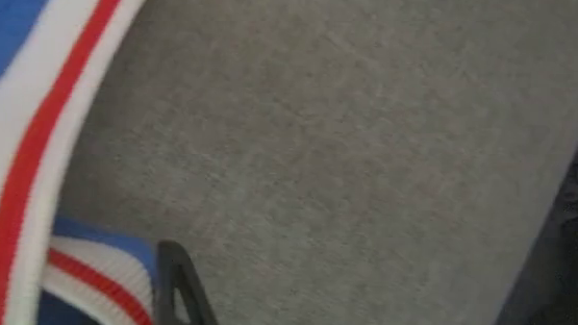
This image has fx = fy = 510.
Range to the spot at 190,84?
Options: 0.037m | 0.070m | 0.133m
0.133m

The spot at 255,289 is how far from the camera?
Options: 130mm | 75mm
130mm

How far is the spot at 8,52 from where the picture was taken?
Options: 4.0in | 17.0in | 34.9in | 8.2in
4.0in

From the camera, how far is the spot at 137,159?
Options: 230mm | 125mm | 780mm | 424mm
125mm

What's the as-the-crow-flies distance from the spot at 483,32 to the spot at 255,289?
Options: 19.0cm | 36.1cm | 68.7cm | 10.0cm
10.0cm

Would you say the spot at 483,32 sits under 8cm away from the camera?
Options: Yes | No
No

